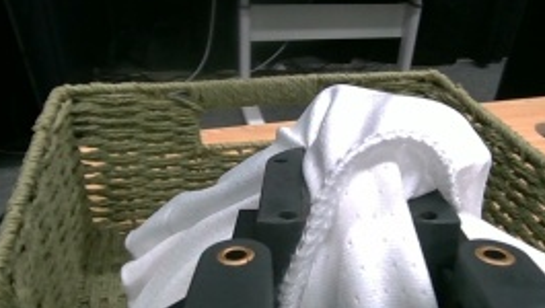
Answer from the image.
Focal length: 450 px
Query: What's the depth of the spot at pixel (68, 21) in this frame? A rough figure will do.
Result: 1415 millimeters
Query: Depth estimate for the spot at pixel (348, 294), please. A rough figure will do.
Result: 72 millimeters
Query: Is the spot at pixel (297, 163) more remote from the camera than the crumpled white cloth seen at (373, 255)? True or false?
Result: true
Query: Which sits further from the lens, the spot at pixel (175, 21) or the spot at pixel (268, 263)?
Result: the spot at pixel (175, 21)
